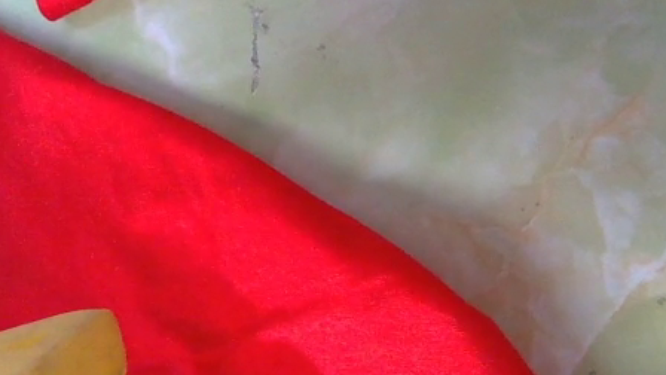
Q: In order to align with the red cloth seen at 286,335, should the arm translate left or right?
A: Left
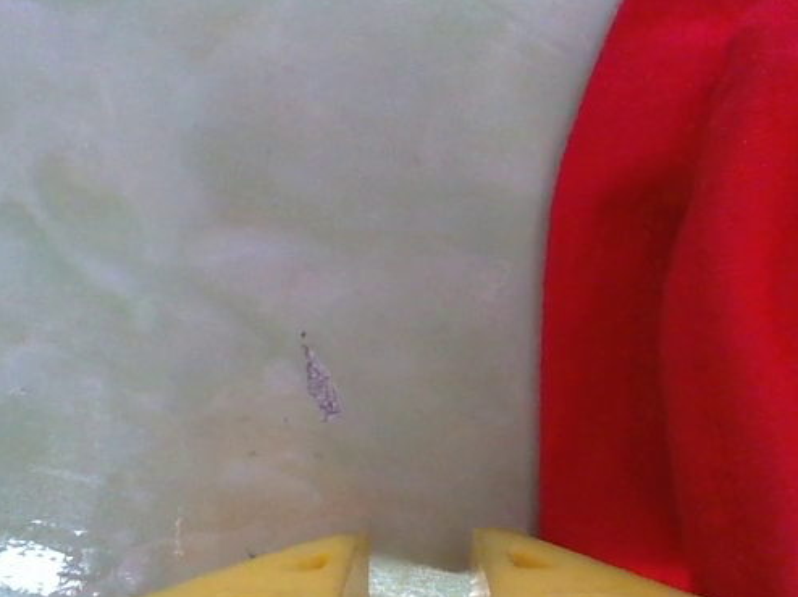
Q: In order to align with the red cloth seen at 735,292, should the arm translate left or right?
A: Right
